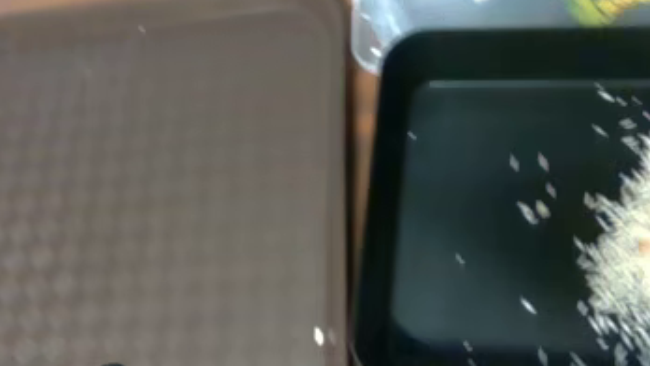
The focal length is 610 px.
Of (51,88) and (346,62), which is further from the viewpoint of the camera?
(51,88)

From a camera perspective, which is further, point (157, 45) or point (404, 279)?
point (157, 45)

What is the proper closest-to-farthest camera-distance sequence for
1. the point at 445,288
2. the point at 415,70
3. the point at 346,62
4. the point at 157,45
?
the point at 445,288 < the point at 415,70 < the point at 346,62 < the point at 157,45

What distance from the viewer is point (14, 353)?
366mm

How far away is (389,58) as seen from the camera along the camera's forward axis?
0.328 meters

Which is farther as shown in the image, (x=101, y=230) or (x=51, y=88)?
(x=51, y=88)

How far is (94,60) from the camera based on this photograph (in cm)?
43.4

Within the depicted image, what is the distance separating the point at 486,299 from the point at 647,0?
185 mm

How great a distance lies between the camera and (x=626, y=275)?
0.930ft

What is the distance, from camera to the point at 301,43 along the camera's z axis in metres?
0.392

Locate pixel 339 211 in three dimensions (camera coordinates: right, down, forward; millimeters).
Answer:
(9, 16, 340)

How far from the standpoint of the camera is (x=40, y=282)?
14.91 inches

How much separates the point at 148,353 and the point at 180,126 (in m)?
0.137

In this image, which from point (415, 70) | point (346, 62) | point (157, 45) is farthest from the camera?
point (157, 45)

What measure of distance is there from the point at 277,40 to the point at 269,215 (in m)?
0.119

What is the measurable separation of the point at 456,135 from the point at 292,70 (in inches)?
4.47

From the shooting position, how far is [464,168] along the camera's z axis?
33.0 cm

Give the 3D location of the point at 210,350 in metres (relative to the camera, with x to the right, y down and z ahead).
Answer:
(-0.059, 0.089, 0.333)

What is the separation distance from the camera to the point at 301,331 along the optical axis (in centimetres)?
32.3

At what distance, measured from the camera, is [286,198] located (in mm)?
354

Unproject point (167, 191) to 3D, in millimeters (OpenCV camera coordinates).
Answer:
(-91, 5, 378)

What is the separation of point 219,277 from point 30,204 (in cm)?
13.7

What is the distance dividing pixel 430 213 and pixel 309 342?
9.3cm
